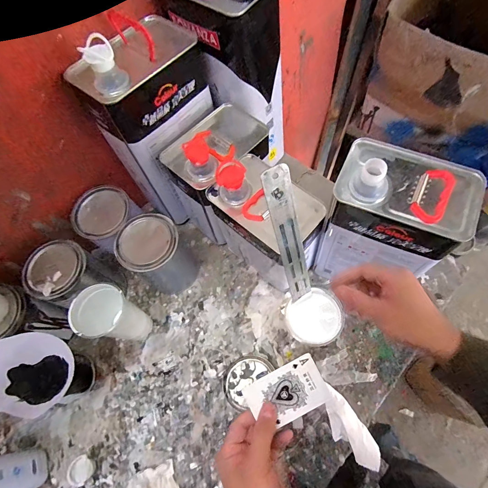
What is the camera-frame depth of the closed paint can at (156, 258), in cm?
54.9
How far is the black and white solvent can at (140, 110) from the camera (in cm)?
50.9
